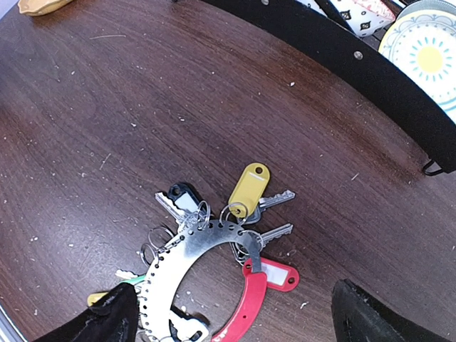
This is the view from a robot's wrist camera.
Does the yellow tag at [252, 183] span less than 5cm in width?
Yep
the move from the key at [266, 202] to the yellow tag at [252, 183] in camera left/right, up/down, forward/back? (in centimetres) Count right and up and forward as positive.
[-1.2, +1.6, +0.2]
